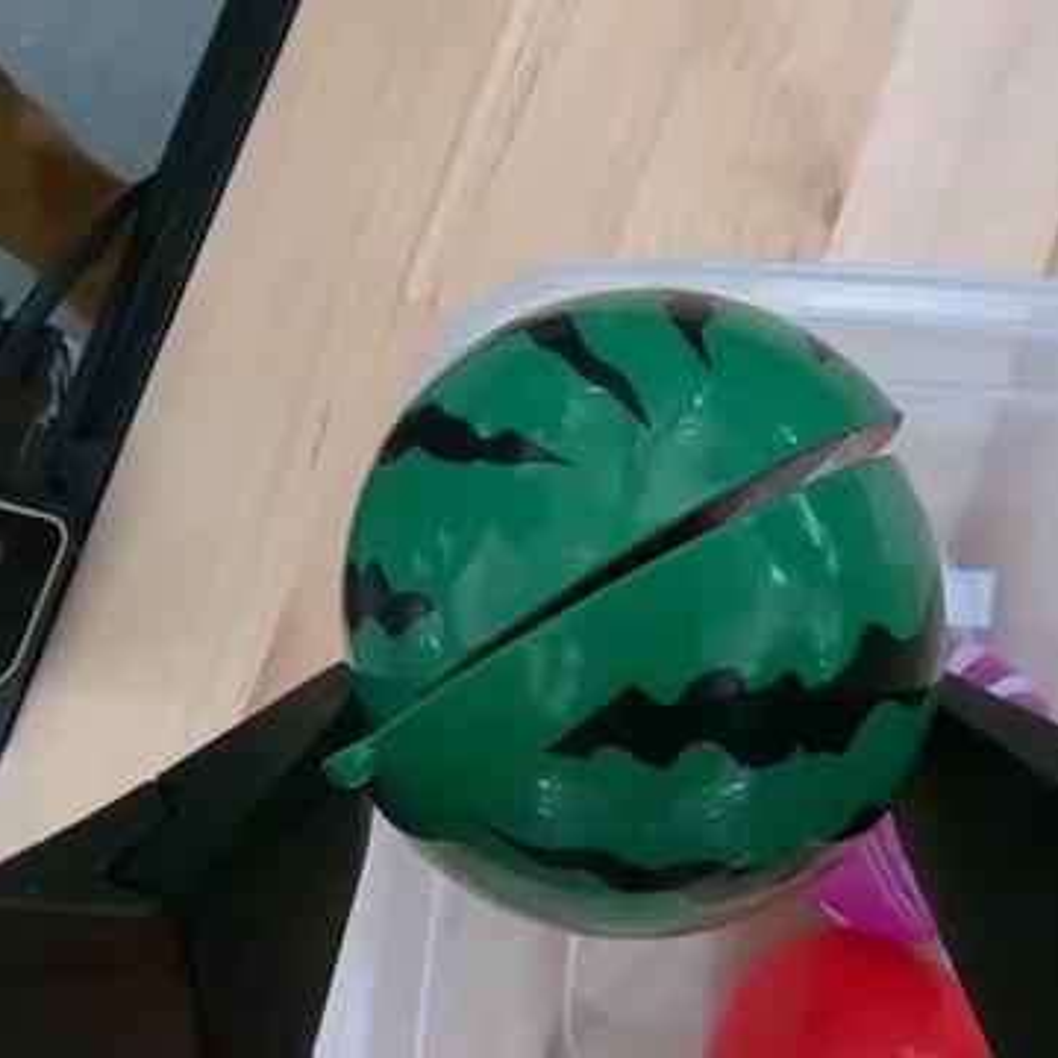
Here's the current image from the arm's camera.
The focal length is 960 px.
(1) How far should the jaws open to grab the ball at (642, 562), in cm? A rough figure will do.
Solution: 6 centimetres
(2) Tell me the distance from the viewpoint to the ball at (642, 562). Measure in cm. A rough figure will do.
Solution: 8 centimetres
